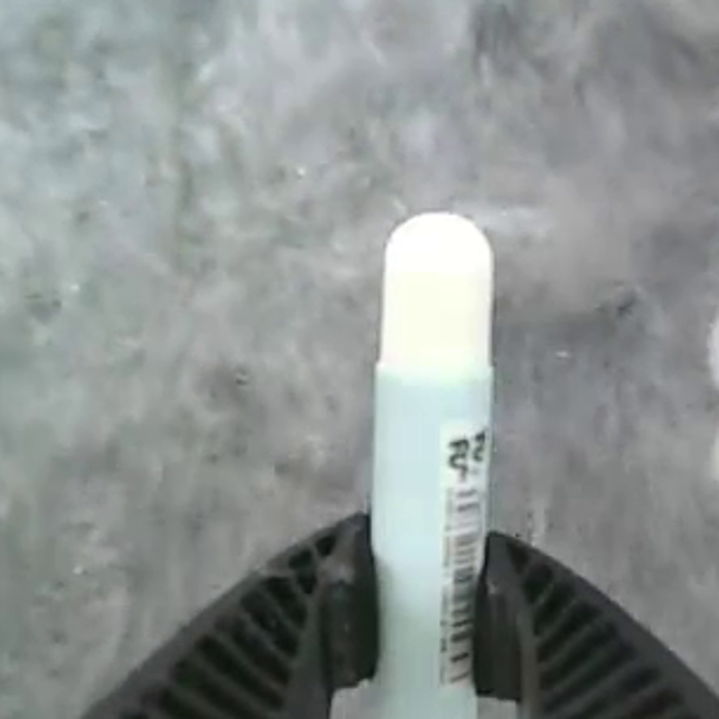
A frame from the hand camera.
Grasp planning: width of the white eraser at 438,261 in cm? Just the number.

1.3

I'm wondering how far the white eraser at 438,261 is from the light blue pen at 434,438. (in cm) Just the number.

2.0

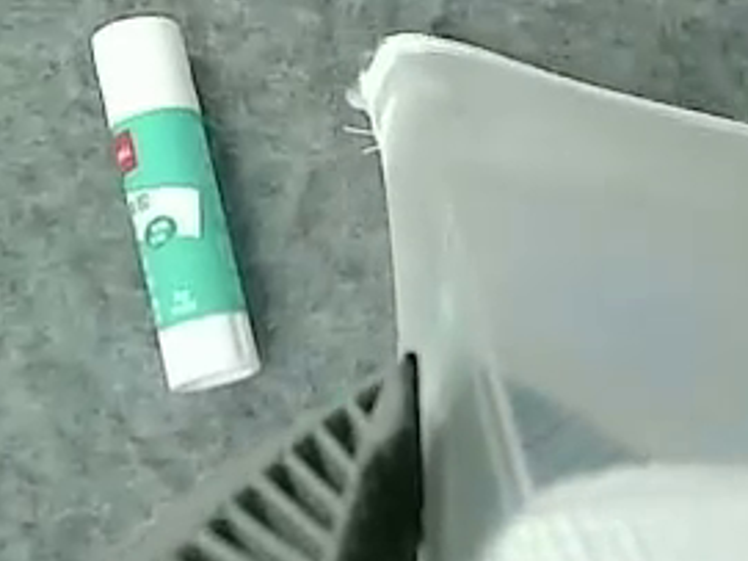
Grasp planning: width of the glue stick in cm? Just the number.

1.9

